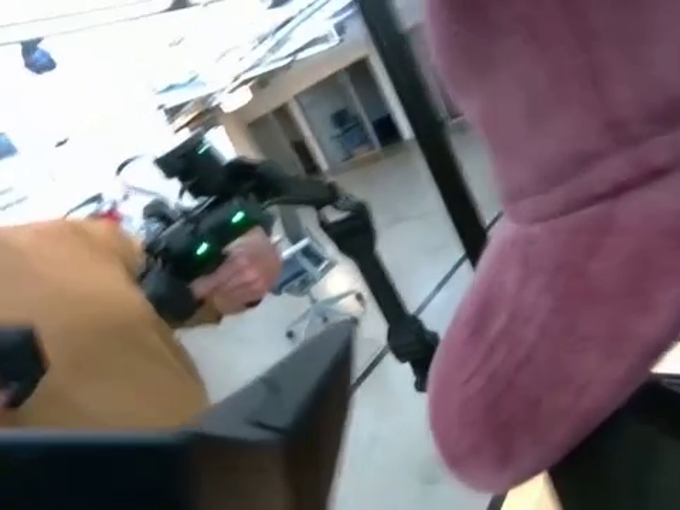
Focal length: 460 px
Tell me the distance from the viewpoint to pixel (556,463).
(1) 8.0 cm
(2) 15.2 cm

(1) 8.0 cm

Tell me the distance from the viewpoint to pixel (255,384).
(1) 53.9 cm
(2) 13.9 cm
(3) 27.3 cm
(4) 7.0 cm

(4) 7.0 cm

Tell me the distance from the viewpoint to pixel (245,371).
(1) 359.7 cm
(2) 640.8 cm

(1) 359.7 cm

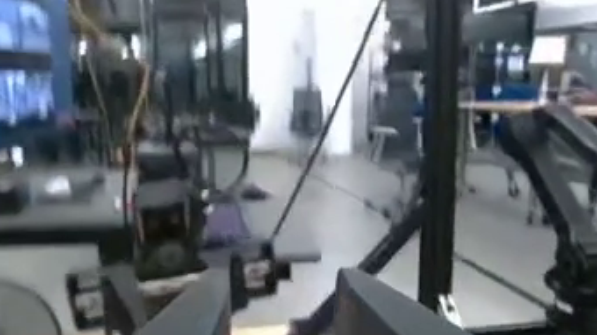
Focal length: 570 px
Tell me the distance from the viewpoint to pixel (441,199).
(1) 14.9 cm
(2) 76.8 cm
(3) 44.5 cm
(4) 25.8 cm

(2) 76.8 cm

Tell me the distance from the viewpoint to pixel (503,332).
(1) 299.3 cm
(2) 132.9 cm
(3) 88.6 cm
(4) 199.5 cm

(3) 88.6 cm

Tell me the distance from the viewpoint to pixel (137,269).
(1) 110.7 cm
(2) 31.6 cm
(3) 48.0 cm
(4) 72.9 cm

(3) 48.0 cm

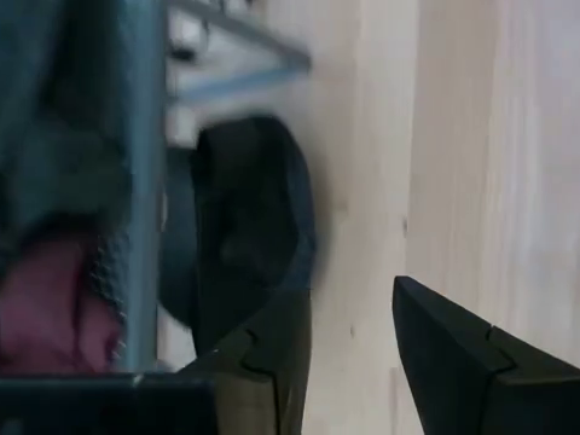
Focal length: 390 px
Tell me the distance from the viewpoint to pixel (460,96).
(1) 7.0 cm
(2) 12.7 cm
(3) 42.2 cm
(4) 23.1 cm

(4) 23.1 cm

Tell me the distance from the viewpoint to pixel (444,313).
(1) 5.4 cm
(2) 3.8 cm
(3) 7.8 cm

(3) 7.8 cm

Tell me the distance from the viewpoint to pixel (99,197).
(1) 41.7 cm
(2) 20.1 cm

(2) 20.1 cm

